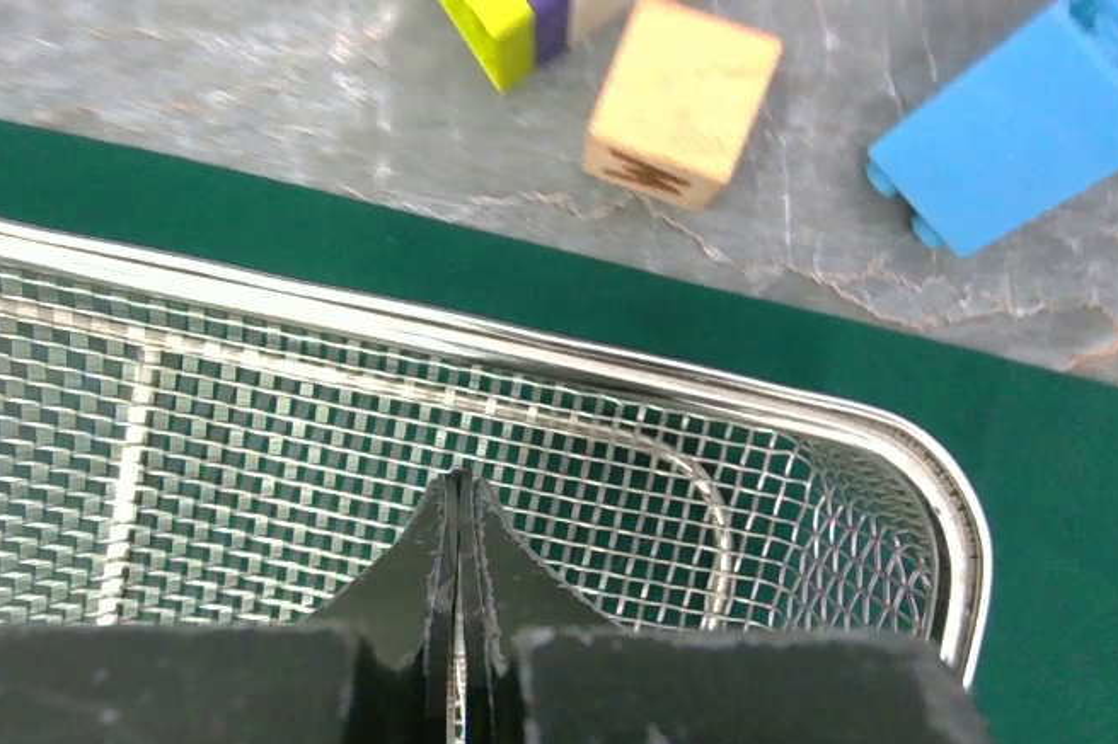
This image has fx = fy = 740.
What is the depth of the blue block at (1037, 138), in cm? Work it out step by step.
Real size ≈ 3.1 cm
Edges: (978, 63), (1079, 191)
Size in pixels = √((1079 − 978)² + (191 − 63)²) = 163 px
Depth = focal length × real size / size in pixels = 740 × 3.1 / 163 = 14.1 cm
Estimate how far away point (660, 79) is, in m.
0.14
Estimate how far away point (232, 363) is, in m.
0.18
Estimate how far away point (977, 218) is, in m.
0.15
